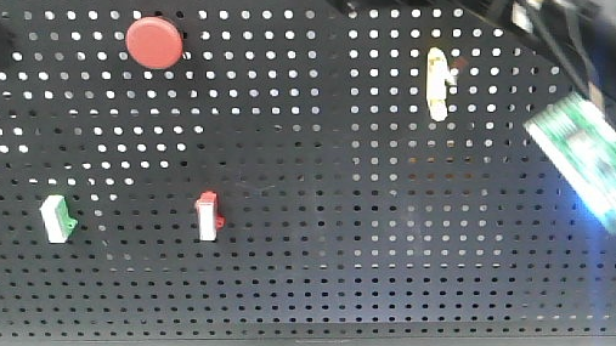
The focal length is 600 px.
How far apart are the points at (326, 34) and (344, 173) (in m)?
0.12
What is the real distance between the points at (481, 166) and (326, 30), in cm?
17.2
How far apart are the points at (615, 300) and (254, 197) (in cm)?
35.3
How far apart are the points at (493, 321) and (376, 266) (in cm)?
13.3
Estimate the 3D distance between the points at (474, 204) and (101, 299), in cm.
36.2
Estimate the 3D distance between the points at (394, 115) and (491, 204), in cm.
11.7
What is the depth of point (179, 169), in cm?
50.0
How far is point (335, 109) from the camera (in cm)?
48.0
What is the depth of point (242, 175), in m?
0.51
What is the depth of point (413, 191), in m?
0.51
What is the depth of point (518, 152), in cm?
49.7
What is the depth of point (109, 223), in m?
0.53
